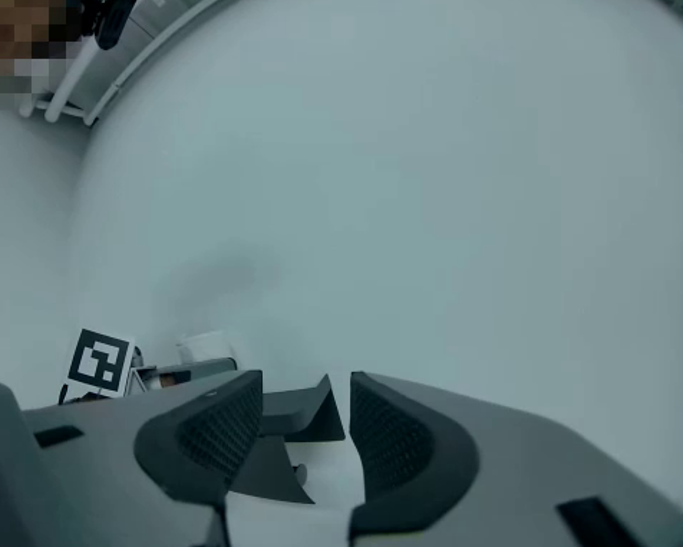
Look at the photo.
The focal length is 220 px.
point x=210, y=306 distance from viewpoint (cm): 32.4
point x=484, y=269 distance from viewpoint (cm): 24.8
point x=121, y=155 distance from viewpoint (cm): 48.7
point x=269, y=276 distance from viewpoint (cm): 30.5
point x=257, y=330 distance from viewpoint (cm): 30.1
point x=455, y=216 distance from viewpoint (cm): 26.0
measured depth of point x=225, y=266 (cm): 32.4
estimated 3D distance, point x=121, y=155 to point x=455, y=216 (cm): 103.5
